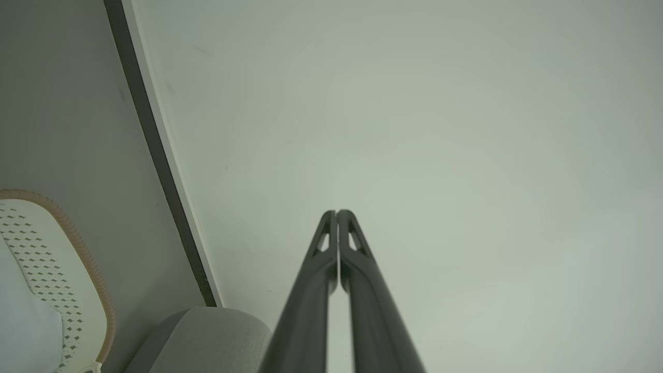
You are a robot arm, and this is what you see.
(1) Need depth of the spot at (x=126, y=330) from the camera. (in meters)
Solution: The depth is 0.565 m.
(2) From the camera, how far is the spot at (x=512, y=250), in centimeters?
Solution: Around 76.5 cm.
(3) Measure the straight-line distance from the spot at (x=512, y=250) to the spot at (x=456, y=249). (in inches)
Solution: Roughly 6.8 in in a straight line.
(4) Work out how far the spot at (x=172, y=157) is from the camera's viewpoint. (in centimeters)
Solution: 64.9 cm.
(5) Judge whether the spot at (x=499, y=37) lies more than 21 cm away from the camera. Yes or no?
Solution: yes
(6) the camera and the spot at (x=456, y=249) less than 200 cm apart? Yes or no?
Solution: yes
